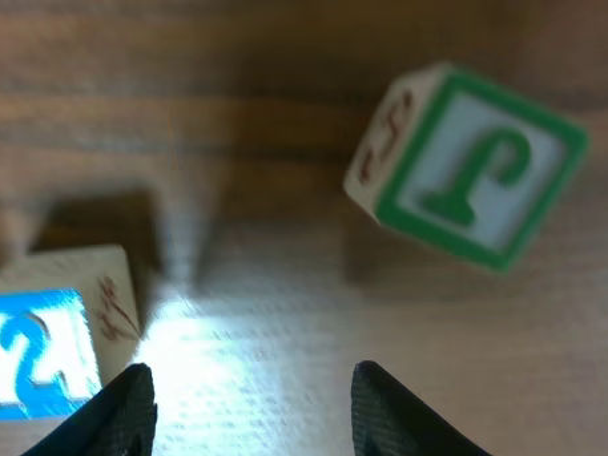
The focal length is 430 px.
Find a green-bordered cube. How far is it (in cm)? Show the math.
Pixel: (467, 160)
Edge pixels: (426, 242), (502, 89)
Size in pixels = sqrt((502 - 426)^2 + (242 - 89)^2) = 171 px
Real size: about 2.9 cm
Depth = focal length * real size / size in pixels = 430 * 2.9 / 171 = 7.3 cm
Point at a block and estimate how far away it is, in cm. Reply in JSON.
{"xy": [44, 321], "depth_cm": 8.9}
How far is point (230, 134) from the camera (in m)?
0.107
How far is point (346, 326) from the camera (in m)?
0.120
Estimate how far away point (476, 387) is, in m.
0.123
